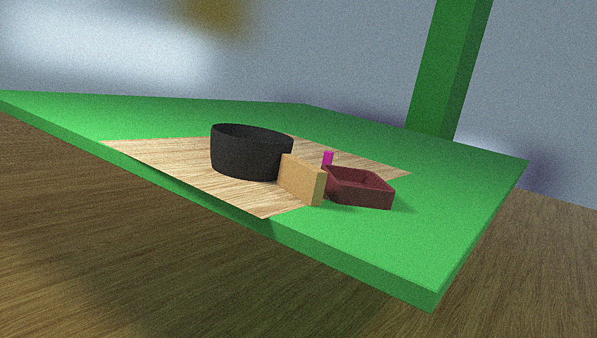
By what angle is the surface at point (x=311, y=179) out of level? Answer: 90°.
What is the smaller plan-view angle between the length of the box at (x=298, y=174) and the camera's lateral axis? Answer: 56°.
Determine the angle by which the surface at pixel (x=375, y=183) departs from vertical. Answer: 0°.
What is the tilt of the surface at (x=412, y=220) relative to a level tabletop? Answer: 0°.
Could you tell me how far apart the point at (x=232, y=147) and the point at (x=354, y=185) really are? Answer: 10 in.
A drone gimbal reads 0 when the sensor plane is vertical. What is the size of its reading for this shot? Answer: 14°.
